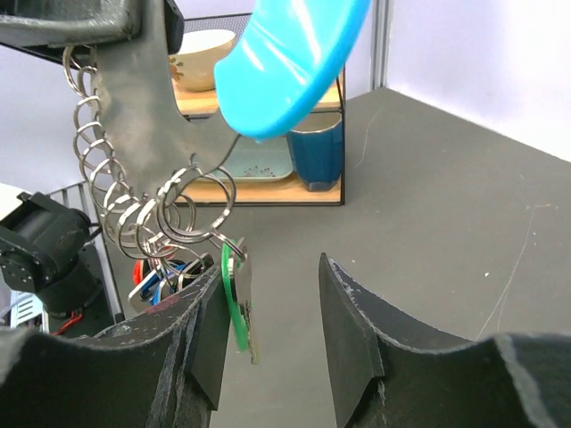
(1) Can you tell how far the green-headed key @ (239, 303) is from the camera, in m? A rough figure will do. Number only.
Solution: 0.13
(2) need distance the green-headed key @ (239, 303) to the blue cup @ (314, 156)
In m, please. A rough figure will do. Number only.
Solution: 0.39
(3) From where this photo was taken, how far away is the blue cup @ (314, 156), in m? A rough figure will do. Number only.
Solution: 0.50
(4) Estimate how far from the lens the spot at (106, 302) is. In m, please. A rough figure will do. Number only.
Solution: 0.44
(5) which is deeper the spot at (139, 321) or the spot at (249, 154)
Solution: spot at (249, 154)
